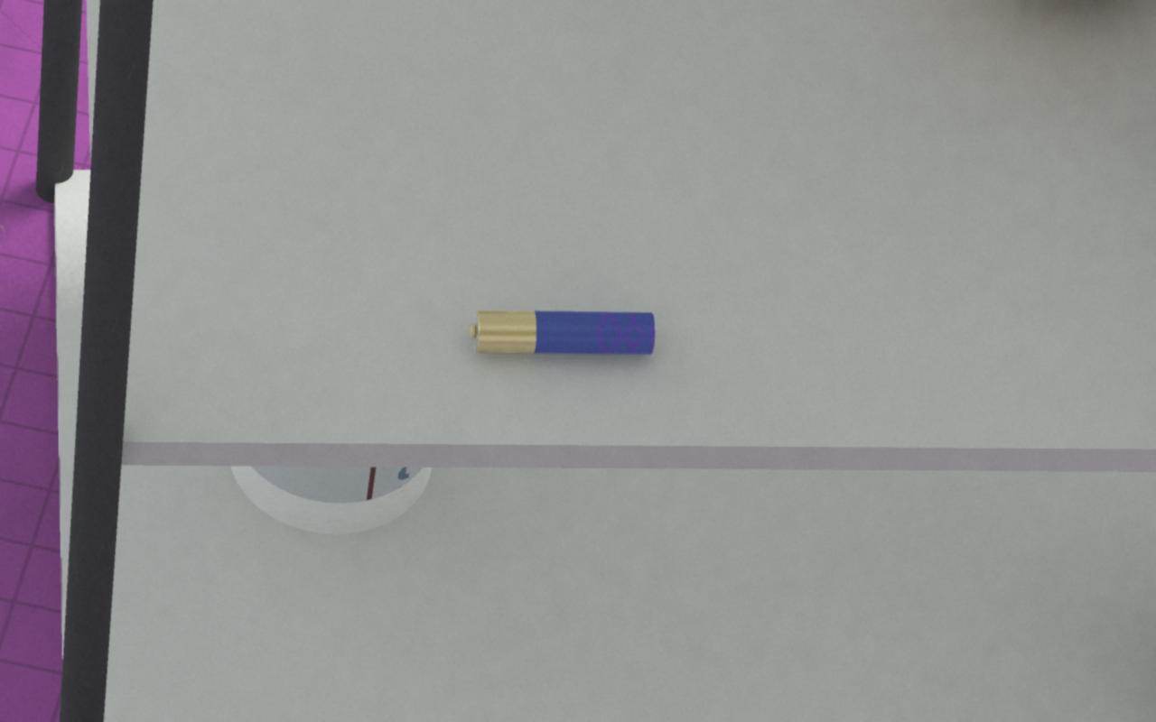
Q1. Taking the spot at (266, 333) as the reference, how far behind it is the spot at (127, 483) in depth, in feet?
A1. 0.8 ft.

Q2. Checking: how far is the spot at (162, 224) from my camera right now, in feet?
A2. 4.0 ft.

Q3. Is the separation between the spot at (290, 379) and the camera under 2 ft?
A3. No.

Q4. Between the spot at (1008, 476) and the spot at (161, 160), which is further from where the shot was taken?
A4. The spot at (1008, 476).

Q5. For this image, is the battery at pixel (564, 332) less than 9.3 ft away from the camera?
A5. Yes.

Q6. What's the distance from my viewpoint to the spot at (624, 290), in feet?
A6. 4.0 ft.

